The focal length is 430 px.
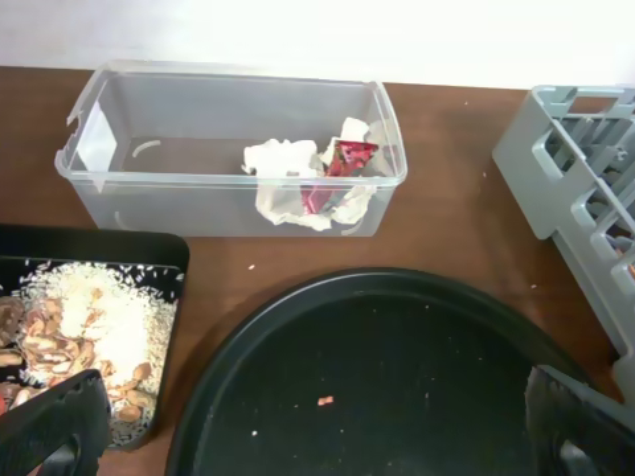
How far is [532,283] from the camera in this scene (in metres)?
0.464

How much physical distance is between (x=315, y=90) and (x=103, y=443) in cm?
46.1

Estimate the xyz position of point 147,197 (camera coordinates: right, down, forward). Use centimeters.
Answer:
(-15.6, -3.7, 39.4)

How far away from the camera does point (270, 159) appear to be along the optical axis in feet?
1.597

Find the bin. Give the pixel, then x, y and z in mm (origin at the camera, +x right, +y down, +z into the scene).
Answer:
(160, 132), at (-191, -128, 524)

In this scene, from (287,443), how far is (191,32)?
0.548 m

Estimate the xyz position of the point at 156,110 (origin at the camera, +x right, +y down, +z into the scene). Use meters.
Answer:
(-0.187, -0.149, 0.500)

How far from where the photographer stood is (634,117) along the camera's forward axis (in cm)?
58.4

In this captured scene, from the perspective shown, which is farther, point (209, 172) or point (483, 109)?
point (483, 109)

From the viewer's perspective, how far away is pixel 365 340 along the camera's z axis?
392 mm

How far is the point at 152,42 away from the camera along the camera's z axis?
61.0 cm

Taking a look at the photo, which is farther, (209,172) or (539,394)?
(209,172)

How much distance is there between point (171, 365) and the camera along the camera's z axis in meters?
0.366

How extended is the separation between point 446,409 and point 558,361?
0.118 m

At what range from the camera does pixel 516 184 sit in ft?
1.794

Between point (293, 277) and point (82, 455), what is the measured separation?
1.151 ft

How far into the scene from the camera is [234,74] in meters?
0.478
